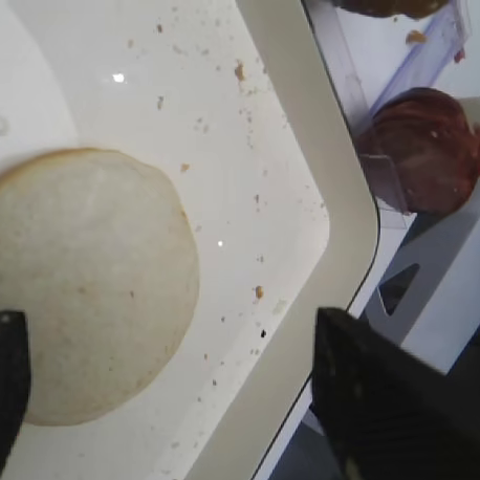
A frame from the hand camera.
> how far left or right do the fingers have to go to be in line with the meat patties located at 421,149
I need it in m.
right by 0.123 metres
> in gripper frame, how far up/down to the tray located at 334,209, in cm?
down by 2.3 centimetres
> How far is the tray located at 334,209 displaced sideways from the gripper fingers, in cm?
right by 9.1 centimetres
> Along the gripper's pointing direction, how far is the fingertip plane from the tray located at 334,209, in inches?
around 6.4 inches
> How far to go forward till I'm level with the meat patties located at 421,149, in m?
around 0.144 metres
